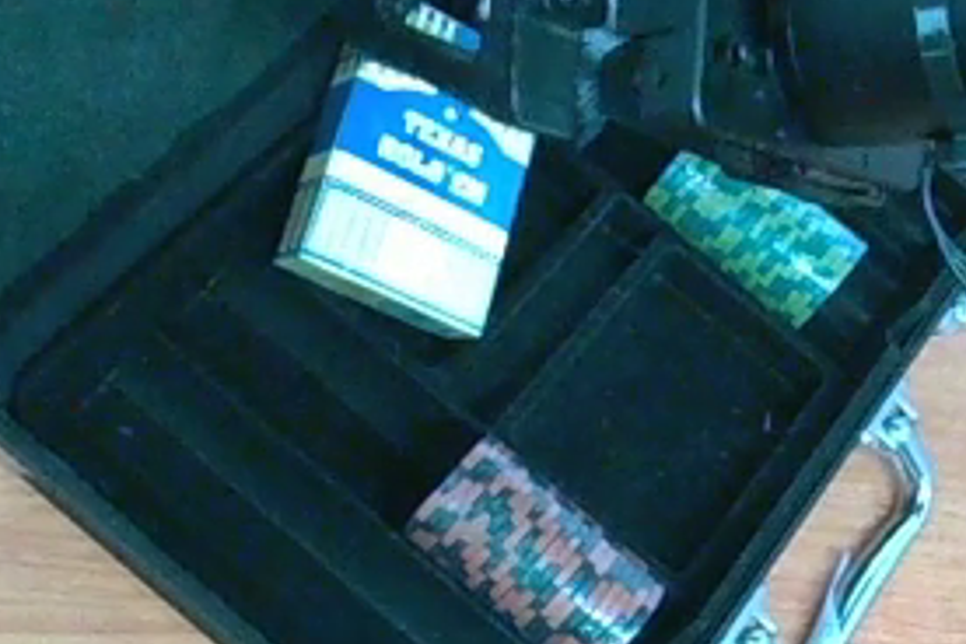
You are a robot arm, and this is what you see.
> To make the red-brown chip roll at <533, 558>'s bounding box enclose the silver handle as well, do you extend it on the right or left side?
right
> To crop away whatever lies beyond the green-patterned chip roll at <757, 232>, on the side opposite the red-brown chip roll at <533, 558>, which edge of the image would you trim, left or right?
right
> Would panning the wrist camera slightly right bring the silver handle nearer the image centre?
yes
